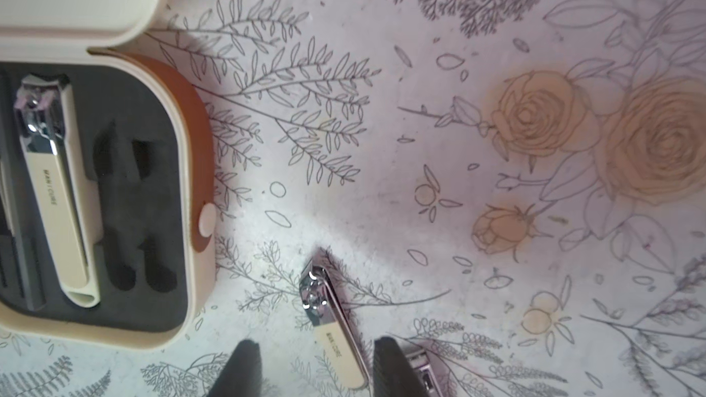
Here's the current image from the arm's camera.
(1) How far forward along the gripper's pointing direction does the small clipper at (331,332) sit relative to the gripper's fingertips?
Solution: 0.030 m
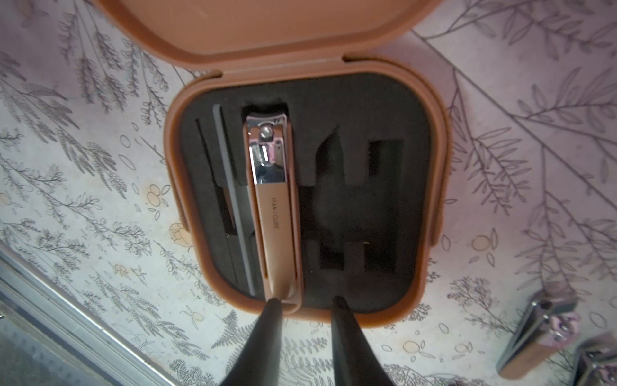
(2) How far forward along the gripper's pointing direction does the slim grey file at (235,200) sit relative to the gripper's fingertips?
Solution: 0.025 m
